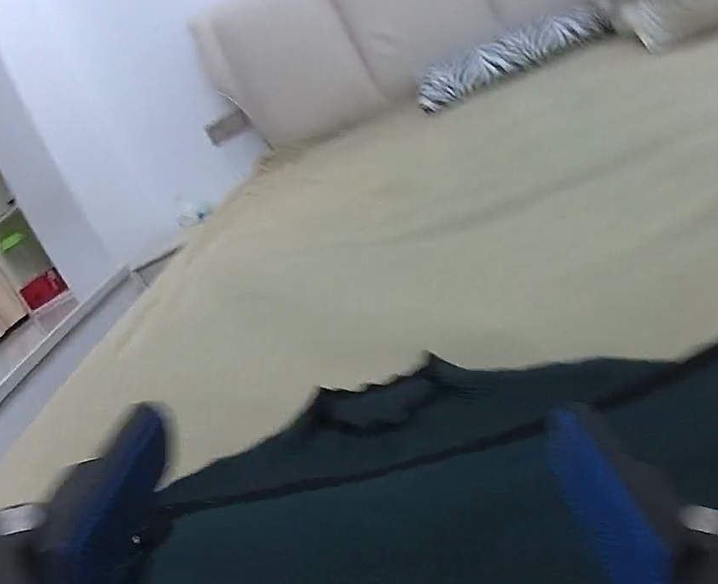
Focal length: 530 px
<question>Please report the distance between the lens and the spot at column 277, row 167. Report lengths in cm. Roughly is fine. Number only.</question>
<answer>164</answer>
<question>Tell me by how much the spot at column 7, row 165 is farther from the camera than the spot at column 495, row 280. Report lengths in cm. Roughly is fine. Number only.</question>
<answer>132</answer>
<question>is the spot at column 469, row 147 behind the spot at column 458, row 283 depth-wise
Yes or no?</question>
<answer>Yes.</answer>
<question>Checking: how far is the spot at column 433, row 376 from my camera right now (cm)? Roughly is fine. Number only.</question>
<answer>36</answer>
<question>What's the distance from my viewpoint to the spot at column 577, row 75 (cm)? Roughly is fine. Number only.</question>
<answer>99</answer>
